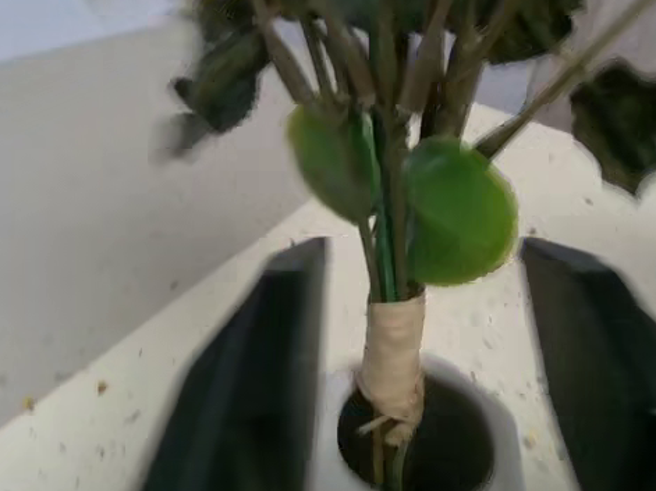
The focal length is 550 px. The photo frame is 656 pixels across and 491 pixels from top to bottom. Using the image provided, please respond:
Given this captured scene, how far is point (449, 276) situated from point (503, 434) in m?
0.082

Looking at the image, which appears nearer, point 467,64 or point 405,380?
point 467,64

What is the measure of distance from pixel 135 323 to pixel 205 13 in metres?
0.212

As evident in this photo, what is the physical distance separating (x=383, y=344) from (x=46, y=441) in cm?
18.2

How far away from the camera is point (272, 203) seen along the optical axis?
394 mm

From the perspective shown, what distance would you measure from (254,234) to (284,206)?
39 millimetres

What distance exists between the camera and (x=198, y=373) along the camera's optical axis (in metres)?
0.079

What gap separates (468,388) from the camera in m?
0.149

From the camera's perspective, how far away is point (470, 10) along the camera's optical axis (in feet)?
0.302

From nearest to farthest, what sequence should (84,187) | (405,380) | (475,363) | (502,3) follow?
(502,3) < (405,380) < (475,363) < (84,187)

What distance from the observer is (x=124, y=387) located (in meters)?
0.265

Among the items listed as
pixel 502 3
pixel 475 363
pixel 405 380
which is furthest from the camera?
pixel 475 363

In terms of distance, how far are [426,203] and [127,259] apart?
0.267 metres

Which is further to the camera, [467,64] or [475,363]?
[475,363]

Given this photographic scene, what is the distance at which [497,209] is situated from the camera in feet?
0.342

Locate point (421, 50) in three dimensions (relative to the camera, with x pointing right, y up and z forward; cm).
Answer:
(1.7, 3.5, 9.6)

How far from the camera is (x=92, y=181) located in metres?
0.395

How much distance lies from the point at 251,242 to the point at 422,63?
0.888ft

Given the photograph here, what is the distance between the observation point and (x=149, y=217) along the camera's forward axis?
0.370m

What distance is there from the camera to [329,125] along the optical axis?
0.368 feet

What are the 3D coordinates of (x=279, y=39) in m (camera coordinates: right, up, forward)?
(-0.010, 0.041, 0.109)

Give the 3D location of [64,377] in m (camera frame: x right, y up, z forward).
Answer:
(-0.121, -0.061, 0.266)

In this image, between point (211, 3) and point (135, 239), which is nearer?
point (211, 3)
